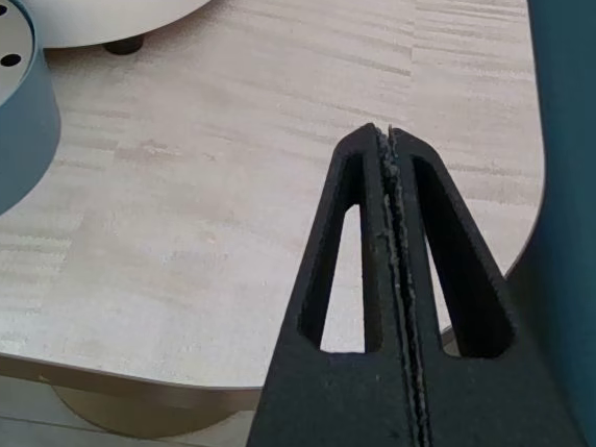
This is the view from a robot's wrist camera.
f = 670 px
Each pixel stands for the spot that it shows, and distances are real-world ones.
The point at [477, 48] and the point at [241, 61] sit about 0.131 meters from each other.
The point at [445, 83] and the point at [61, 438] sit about 0.859 meters from each other.
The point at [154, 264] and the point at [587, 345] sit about 0.468 meters from each other.
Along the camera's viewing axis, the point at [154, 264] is 0.272 meters out.
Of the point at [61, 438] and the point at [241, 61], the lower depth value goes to the point at [241, 61].
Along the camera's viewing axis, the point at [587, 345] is 0.602 meters out.
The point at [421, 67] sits 0.351 meters from the camera.
